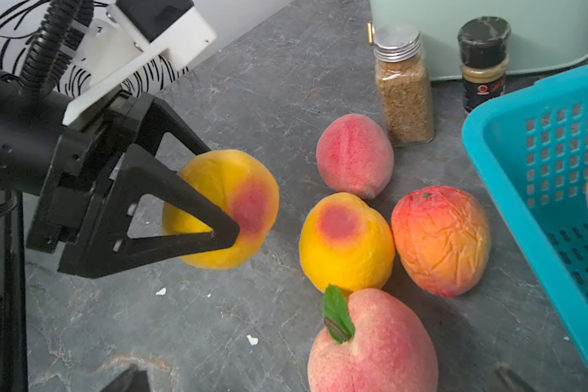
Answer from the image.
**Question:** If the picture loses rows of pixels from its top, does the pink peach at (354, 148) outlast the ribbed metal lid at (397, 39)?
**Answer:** Yes

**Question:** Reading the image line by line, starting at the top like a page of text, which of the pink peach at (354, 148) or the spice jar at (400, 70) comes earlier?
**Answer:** The spice jar

